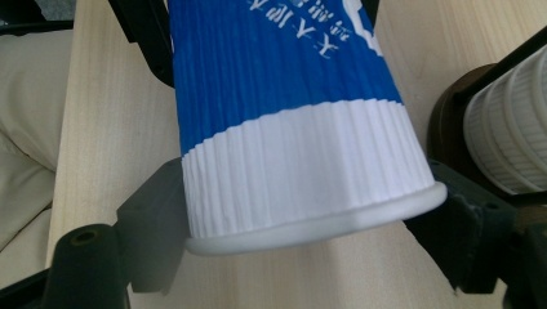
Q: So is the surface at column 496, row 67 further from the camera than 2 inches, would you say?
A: yes
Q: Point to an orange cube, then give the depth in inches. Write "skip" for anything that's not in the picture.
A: skip
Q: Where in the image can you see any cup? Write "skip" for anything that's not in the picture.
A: column 290, row 129
